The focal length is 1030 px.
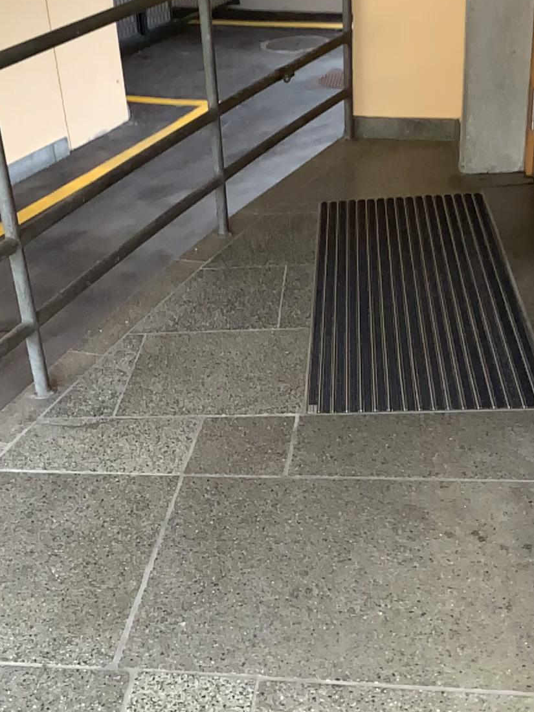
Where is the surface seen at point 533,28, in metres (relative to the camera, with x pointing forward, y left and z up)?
(3.97, -1.00, 1.23)

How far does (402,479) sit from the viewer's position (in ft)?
8.10

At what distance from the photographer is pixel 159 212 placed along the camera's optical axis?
3629mm

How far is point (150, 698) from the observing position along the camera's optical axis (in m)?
1.88

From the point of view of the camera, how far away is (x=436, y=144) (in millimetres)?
4951

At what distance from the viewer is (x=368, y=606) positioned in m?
2.08

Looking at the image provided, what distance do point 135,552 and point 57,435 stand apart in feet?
2.01

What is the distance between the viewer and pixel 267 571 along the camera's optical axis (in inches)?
86.4

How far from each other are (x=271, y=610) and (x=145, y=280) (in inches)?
72.3

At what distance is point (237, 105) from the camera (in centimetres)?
413

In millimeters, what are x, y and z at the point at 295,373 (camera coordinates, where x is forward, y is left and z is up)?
(2999, -83, -50)

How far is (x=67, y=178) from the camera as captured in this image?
3.07m

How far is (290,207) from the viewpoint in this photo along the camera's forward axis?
4307mm

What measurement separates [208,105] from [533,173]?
1432mm

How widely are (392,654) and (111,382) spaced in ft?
4.54

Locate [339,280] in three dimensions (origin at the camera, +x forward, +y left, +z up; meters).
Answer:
(3.57, -0.25, 0.26)
